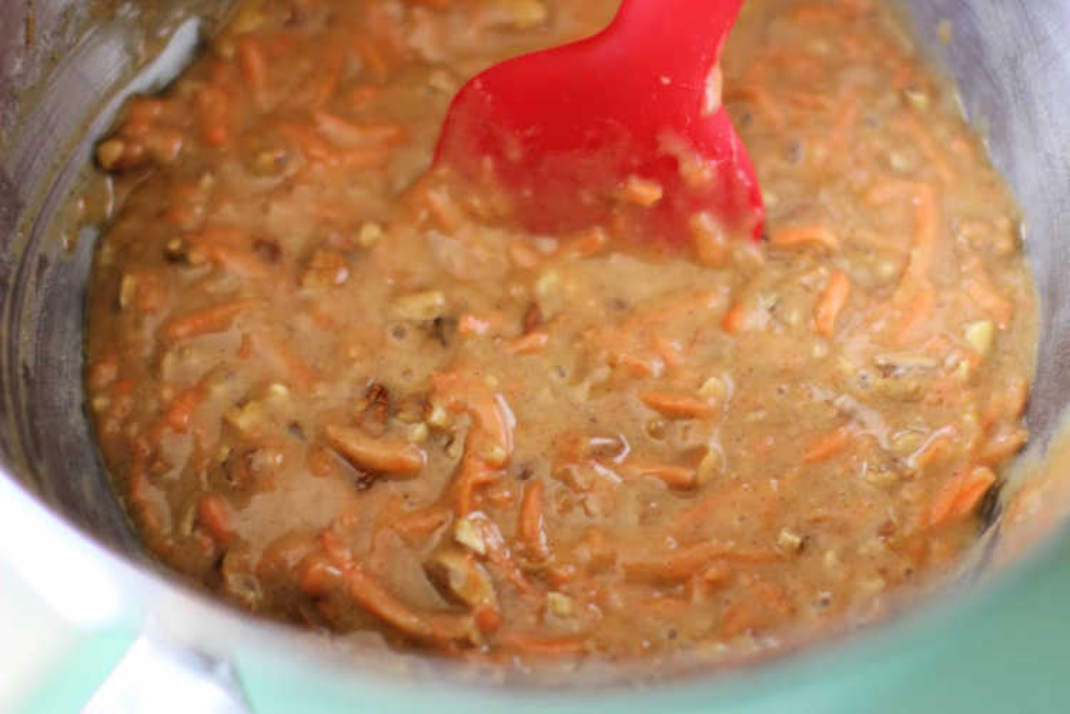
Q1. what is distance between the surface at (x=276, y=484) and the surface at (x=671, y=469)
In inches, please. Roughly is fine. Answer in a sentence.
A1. As the crow flies, the surface at (x=276, y=484) to the surface at (x=671, y=469) is 3 in.

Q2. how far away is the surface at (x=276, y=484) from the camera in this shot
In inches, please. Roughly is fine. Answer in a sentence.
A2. The surface at (x=276, y=484) has a depth from the camera of 15 in.

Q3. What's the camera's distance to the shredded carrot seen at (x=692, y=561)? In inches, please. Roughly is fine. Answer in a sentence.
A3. The shredded carrot seen at (x=692, y=561) has a depth from the camera of 14 in.

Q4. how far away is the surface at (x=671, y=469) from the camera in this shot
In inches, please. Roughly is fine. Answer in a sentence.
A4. In camera coordinates, the surface at (x=671, y=469) has a depth of 15 in.

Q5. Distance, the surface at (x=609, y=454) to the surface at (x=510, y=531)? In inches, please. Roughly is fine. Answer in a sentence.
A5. Between the surface at (x=609, y=454) and the surface at (x=510, y=531), the distance is 1 in.

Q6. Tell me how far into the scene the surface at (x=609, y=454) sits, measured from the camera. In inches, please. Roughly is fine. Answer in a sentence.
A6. The distance between the camera and the surface at (x=609, y=454) comes out to 15 in.

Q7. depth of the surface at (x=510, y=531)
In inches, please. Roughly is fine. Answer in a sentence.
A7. The z-distance from the camera to the surface at (x=510, y=531) is 14 in.

